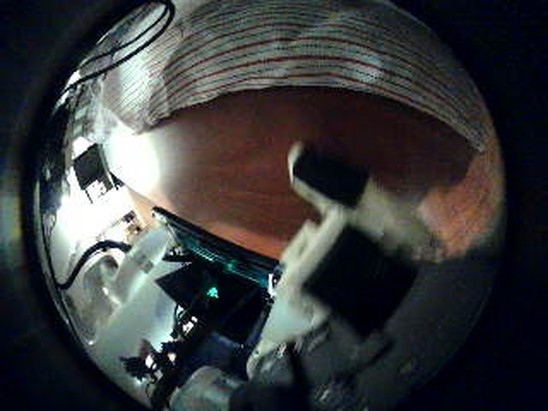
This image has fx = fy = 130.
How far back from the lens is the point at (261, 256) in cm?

Approximately 24.1 centimetres.

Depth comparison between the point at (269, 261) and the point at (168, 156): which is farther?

The point at (269, 261).

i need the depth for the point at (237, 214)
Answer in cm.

Approximately 10.1 centimetres.

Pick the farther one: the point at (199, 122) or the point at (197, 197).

The point at (197, 197).

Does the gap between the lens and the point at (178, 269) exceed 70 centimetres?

No.

